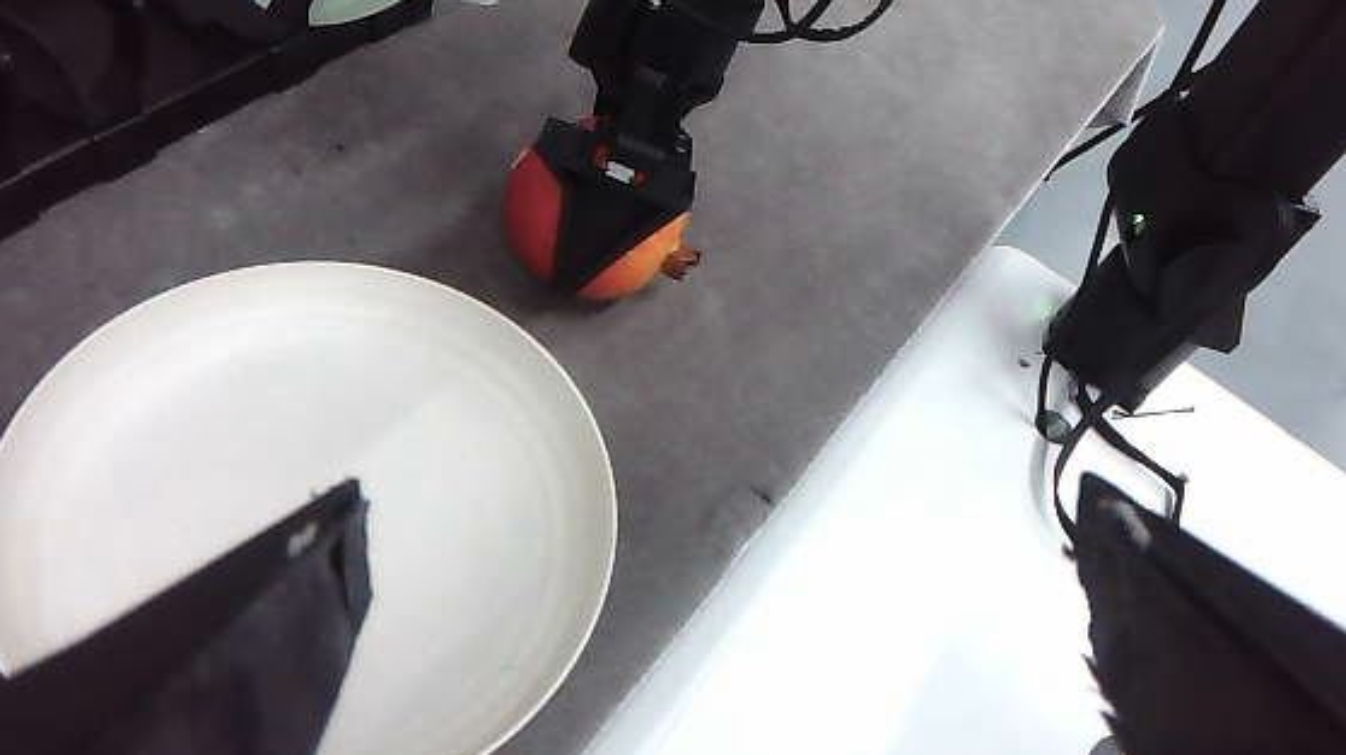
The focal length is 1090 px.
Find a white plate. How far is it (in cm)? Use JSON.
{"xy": [261, 387], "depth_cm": 41.5}
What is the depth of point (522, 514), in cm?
41.6
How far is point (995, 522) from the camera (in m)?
0.494
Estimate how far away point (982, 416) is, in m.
0.534
